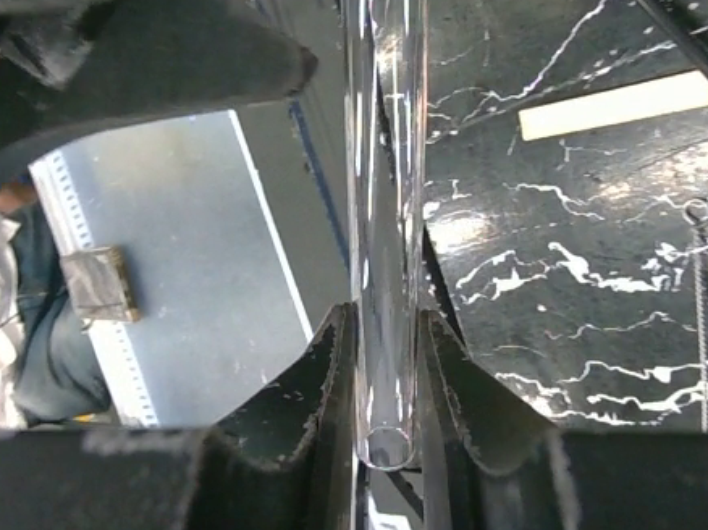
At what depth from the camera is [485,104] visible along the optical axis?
0.926 feet

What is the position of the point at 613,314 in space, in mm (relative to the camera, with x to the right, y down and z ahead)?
(112, 21, 266)

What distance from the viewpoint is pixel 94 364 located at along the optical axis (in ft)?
2.834

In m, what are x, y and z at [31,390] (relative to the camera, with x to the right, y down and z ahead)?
(-0.453, 0.176, 0.926)

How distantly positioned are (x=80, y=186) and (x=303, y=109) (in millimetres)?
390

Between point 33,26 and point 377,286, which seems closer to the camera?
point 377,286

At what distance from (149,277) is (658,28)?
0.496 m

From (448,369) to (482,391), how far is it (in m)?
0.011

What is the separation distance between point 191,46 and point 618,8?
0.160 metres

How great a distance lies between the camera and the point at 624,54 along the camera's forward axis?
9.05 inches

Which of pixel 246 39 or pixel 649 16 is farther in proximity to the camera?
pixel 649 16

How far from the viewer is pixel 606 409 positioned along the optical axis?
0.283m

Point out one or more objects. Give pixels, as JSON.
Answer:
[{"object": "tilted clear glass tube", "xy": [385, 138]}]

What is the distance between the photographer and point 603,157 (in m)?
0.248

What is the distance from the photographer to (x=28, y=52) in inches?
6.71

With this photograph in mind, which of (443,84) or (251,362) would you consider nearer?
(443,84)

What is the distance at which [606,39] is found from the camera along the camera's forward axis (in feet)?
0.764

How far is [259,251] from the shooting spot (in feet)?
1.478
